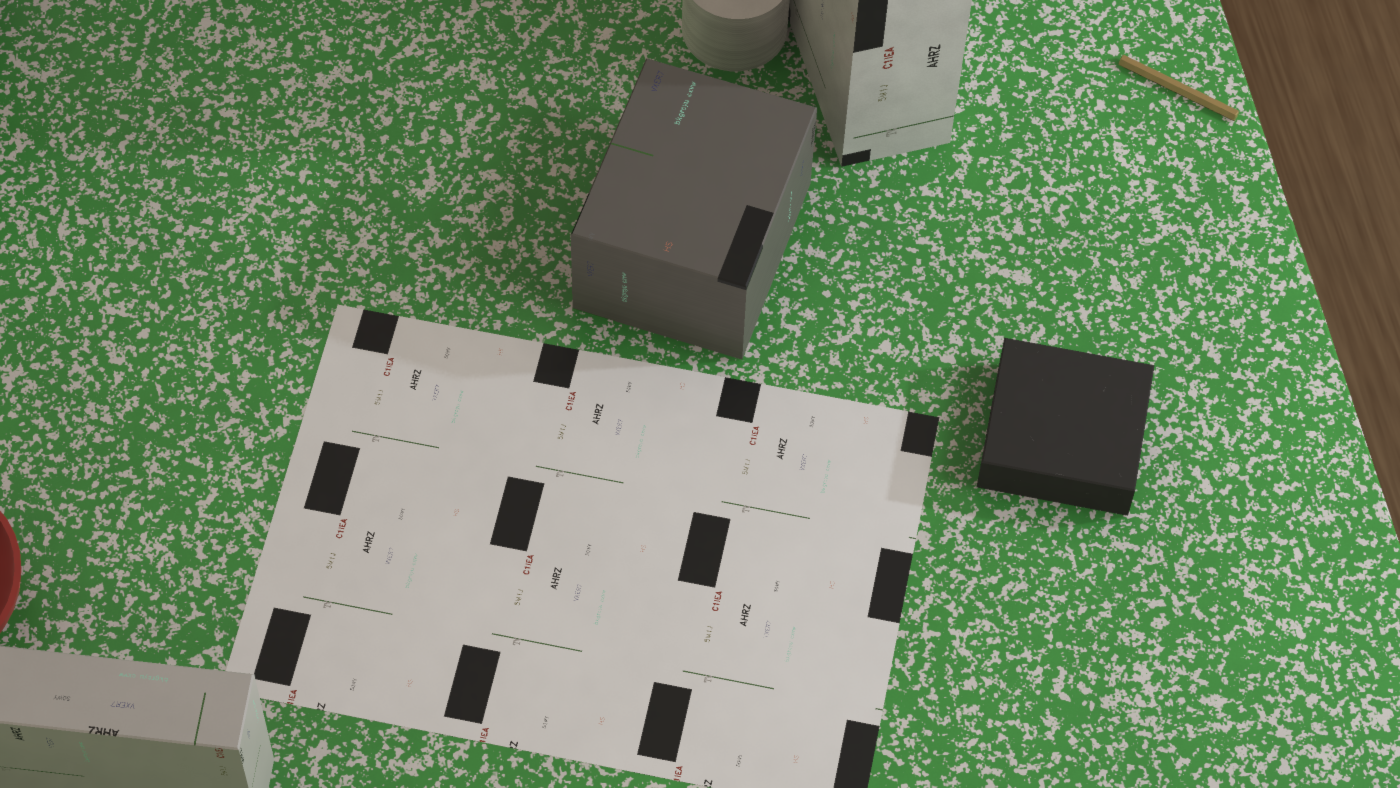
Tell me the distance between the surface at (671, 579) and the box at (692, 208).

About 0.6ft

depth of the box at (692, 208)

About 5.0ft

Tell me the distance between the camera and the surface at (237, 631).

About 4.9ft

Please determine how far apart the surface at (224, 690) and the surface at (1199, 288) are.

About 1.7ft

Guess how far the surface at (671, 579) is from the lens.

About 5.0ft

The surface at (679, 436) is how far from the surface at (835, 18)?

About 0.7ft

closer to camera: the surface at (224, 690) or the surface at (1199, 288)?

The surface at (224, 690)

